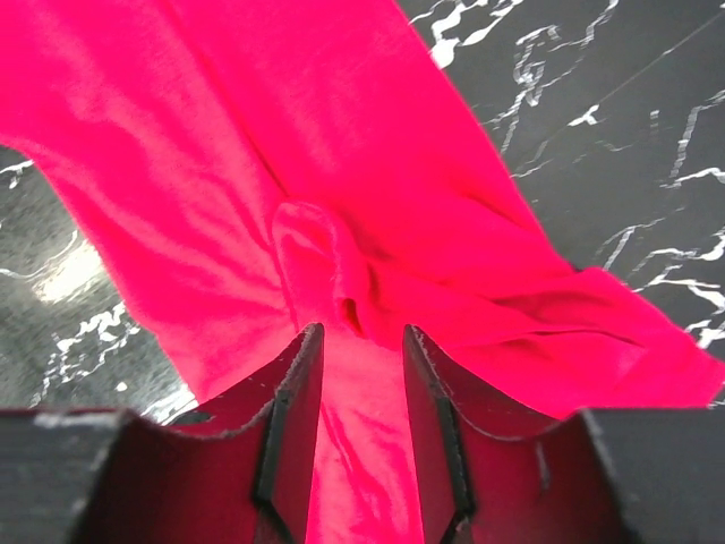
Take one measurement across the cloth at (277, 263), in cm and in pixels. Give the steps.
Actual span ≈ 19.4 cm
Endpoints: (166, 350), (469, 113)
Apparent span = √((469 − 166)² + (350 − 113)²) = 385 px
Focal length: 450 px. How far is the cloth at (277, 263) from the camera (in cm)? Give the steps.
Depth = focal length × actual span ÷ apparent span = 450 × 19.4 ÷ 385 = 22.7 cm
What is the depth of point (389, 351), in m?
0.225
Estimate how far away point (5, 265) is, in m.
0.229
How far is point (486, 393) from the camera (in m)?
0.088
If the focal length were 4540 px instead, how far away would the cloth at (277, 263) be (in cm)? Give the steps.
Depth = focal length × actual span ÷ apparent span = 4540 × 19.4 ÷ 385 = 228.8 cm
